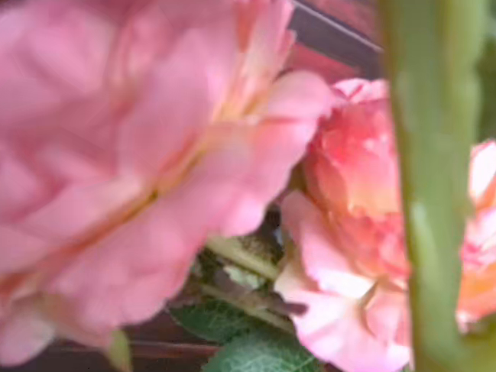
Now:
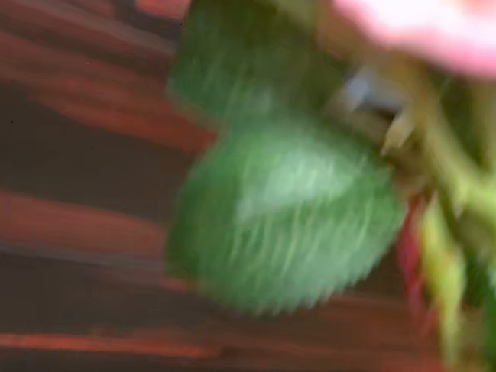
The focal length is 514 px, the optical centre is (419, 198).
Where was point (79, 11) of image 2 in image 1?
hidden
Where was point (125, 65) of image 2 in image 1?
hidden
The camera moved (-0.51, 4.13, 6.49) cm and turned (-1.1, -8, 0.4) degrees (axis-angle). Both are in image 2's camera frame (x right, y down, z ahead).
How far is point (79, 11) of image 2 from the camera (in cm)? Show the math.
In image 1: hidden, so can't triangulate
Depth by eye ~ 20.9 cm
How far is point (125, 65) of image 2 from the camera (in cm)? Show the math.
In image 1: hidden, so can't triangulate
Depth by eye ~ 22.6 cm
